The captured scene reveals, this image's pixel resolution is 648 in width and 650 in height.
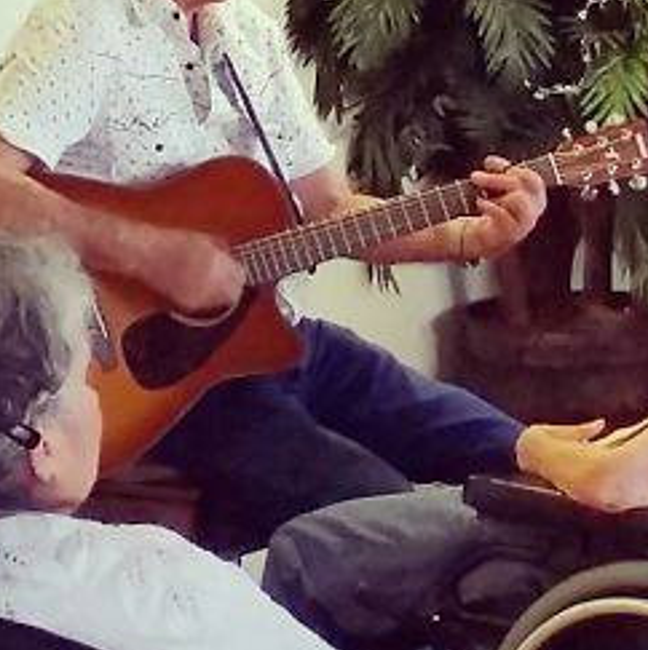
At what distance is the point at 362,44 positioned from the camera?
456cm

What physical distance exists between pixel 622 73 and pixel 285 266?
110 cm

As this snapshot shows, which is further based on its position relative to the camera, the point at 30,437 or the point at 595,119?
the point at 595,119

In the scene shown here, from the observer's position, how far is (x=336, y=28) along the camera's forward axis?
4.58m

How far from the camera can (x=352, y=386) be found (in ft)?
12.4

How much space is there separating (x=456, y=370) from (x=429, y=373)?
0.05 m

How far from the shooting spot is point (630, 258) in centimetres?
468

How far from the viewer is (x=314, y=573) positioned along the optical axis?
10.9 feet

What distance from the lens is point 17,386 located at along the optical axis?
221 cm

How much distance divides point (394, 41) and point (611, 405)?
71cm

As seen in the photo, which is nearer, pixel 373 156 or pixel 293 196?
pixel 293 196

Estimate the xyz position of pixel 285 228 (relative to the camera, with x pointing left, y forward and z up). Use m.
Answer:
(0.05, 3.64, 0.12)

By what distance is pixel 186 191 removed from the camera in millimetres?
3656

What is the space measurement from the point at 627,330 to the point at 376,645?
1490mm

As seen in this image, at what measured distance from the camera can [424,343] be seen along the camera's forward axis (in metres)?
5.09

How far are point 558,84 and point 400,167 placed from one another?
0.92 feet

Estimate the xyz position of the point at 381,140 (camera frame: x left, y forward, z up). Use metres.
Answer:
(-0.09, 4.63, 0.29)

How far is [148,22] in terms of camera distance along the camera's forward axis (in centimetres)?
374

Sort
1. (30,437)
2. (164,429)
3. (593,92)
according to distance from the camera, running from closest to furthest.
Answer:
(30,437), (164,429), (593,92)

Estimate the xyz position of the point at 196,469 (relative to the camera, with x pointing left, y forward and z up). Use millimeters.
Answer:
(155, 3613, -176)

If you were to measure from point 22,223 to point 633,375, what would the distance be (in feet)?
5.06

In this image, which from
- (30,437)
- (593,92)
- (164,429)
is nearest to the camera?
(30,437)

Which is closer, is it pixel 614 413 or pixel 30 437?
pixel 30 437
